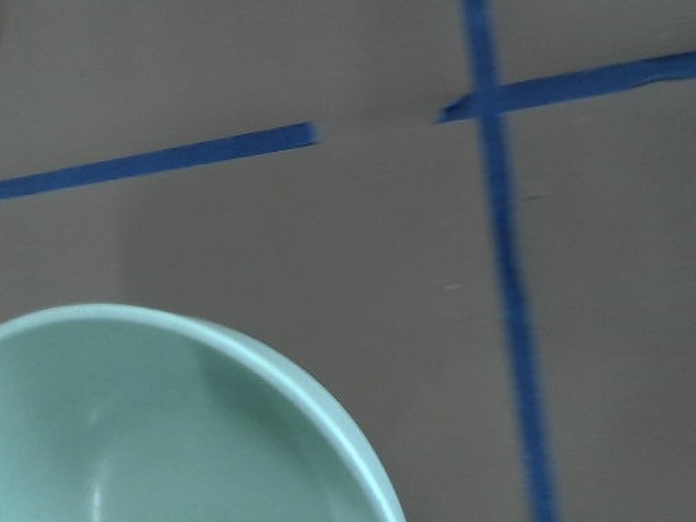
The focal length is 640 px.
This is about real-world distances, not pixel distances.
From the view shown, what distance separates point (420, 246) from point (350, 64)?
8.0cm

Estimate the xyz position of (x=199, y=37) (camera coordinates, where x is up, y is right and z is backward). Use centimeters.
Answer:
(10.1, -6.7, -28.5)

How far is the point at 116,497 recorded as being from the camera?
201mm

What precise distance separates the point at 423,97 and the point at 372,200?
0.149 feet

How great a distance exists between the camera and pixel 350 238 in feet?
0.860

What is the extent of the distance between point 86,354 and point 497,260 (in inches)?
5.71

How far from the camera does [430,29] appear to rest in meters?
0.244

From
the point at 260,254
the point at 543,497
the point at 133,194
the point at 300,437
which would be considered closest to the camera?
the point at 300,437

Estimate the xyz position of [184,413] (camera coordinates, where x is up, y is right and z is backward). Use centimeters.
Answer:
(-4.5, -4.9, -19.3)

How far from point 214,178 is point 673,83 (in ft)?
0.612

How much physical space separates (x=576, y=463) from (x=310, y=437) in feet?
0.355

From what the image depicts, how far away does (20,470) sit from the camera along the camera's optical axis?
0.630ft

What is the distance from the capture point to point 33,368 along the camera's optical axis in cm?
18.2

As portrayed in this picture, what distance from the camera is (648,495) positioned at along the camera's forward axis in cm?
22.6

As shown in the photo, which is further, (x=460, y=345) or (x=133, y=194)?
(x=133, y=194)

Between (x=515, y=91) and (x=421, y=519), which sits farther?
(x=421, y=519)

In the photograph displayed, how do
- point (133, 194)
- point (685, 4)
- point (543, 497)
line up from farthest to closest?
point (133, 194) > point (543, 497) > point (685, 4)

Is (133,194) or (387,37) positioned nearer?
(387,37)

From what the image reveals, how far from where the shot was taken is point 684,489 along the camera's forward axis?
22.2cm

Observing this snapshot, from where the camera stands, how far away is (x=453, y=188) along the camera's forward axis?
9.63 inches

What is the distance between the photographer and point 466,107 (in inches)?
9.49

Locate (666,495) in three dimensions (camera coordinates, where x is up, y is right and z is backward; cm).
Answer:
(-8.1, 11.1, -22.4)

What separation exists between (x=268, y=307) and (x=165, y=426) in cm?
9.0
